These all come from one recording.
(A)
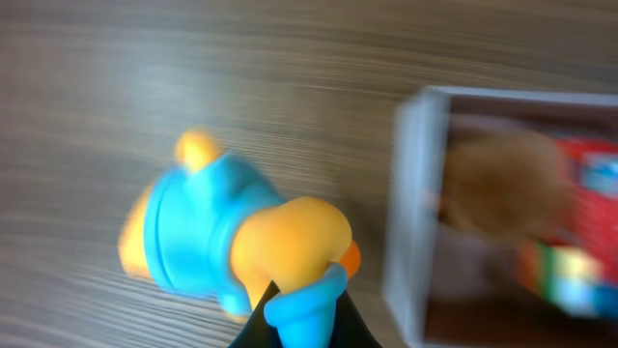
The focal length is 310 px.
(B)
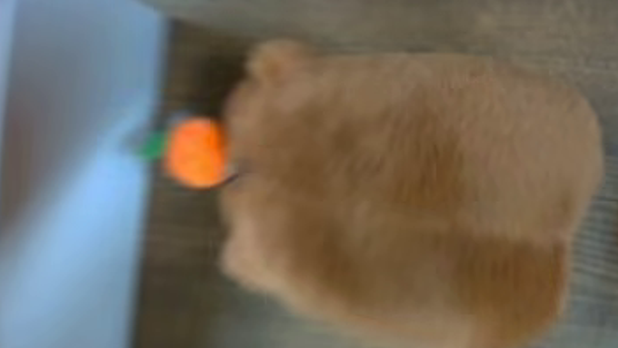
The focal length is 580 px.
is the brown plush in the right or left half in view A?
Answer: right
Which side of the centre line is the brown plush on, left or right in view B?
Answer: right
